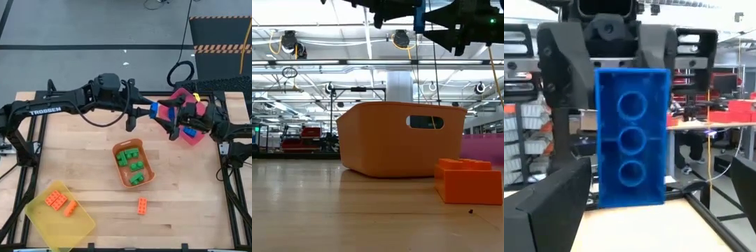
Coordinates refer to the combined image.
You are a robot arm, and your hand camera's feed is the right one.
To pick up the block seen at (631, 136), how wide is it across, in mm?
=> 32
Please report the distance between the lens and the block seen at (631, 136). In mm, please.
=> 110
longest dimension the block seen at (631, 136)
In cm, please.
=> 6.7
